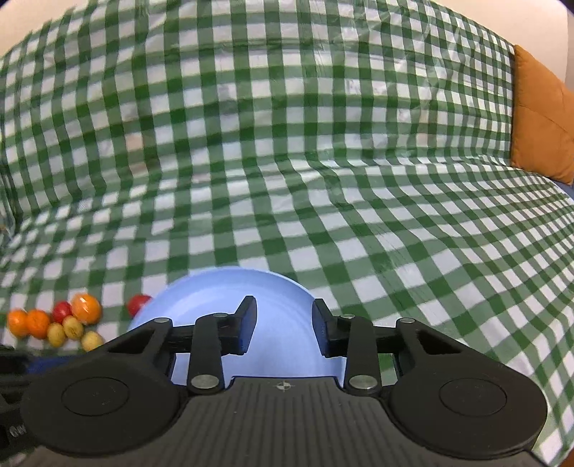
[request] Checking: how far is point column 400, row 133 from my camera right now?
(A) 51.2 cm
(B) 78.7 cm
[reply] A
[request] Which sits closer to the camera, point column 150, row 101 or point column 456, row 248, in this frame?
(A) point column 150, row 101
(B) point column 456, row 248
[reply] B
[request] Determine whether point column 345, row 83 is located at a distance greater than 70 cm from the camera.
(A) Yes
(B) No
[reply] B
